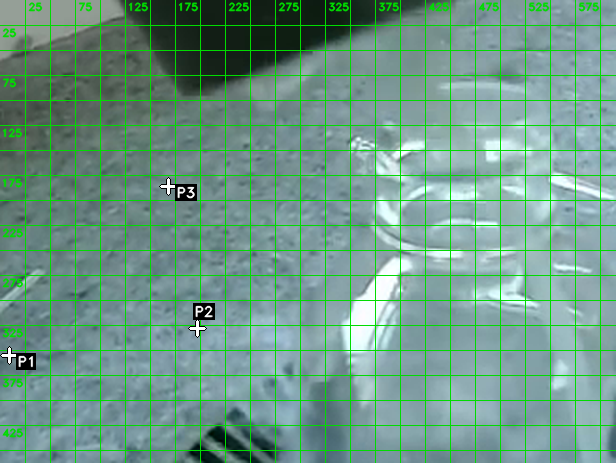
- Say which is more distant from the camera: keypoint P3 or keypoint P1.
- Keypoint P3
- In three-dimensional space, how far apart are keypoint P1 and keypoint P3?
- 10 centimetres
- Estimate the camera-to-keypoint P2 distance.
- 30 centimetres
